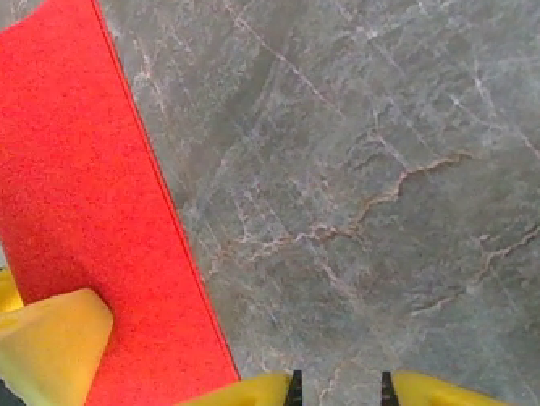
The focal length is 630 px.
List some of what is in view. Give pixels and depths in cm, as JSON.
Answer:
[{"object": "paper", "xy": [76, 186], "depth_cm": 19.6}]

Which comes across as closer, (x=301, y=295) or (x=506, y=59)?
(x=506, y=59)

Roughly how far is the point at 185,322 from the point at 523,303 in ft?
0.346

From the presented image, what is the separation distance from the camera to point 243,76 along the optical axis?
0.127 meters

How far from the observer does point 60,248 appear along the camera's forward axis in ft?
0.691

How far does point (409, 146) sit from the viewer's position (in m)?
0.099

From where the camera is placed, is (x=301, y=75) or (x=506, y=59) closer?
(x=506, y=59)

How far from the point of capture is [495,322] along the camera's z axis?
97 millimetres

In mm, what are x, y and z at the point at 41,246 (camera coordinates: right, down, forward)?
(-73, 14, 215)

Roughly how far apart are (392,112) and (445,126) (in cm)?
1.0

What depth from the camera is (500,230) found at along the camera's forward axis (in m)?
0.091

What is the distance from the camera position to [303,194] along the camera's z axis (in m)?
0.124

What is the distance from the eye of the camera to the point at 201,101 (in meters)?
0.141

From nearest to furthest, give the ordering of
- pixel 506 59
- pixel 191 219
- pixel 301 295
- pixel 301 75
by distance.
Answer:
pixel 506 59, pixel 301 75, pixel 301 295, pixel 191 219

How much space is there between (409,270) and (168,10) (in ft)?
0.256

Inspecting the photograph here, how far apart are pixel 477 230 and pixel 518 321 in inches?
0.60

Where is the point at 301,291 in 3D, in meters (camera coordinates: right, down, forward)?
(0.007, 0.019, 0.135)

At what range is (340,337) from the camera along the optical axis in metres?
0.130
